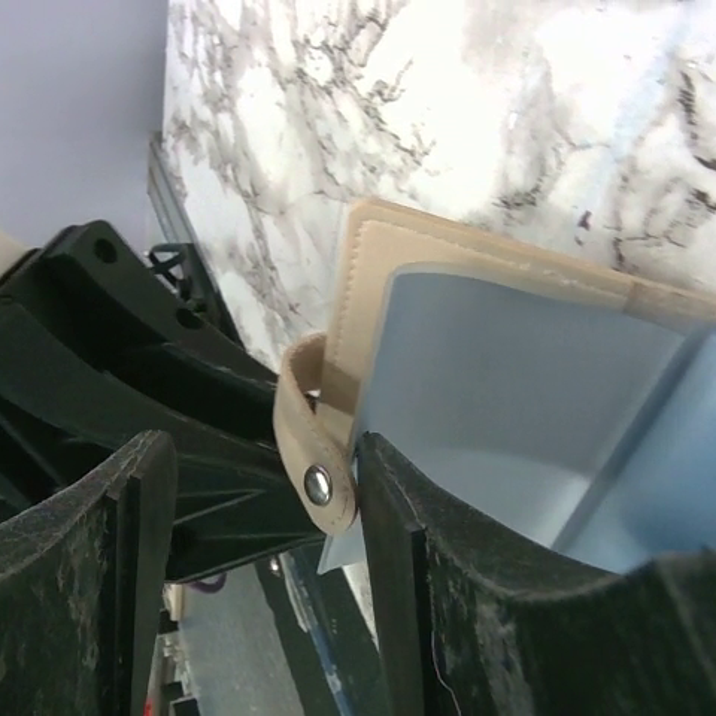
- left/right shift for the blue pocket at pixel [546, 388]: 63 millimeters right
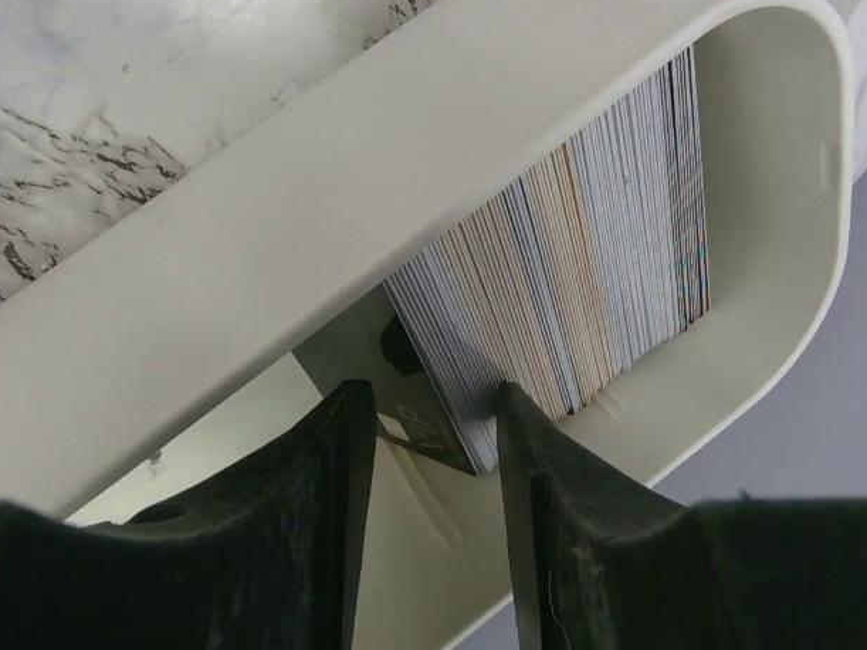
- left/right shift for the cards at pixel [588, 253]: 35 millimeters right
